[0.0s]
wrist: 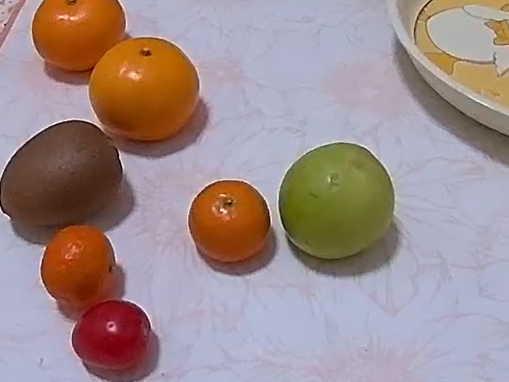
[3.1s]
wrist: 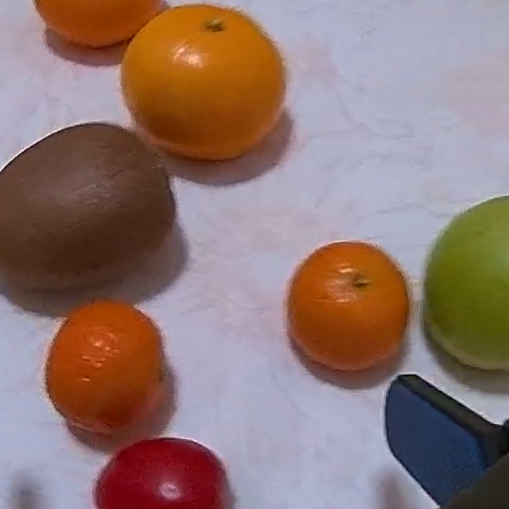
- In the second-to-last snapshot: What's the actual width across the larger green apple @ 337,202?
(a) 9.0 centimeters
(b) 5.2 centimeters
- b
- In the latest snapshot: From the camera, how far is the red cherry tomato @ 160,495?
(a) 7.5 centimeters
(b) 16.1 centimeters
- b
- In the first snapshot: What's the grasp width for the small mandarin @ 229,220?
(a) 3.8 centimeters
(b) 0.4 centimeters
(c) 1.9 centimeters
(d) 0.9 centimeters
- a
